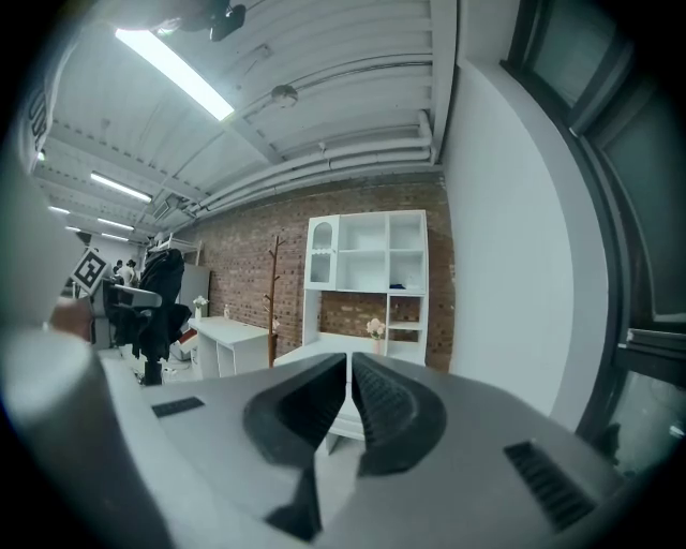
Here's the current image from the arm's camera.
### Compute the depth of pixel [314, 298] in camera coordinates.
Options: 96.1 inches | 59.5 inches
59.5 inches

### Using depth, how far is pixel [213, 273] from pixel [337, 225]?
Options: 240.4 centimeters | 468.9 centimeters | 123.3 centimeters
240.4 centimeters

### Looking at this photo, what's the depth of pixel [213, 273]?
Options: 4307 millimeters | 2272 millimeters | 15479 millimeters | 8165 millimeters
2272 millimeters

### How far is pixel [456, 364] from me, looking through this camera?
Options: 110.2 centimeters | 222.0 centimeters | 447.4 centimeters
110.2 centimeters

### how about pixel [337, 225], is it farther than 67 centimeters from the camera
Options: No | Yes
Yes

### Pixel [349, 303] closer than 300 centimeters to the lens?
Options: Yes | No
Yes

